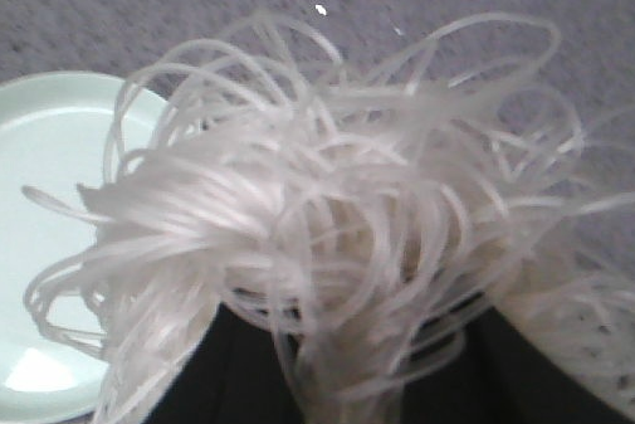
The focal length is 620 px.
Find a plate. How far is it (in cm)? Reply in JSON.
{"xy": [30, 132], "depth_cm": 36.3}
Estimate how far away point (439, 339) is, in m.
0.092
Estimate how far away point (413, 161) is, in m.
0.112
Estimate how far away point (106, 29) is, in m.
0.406
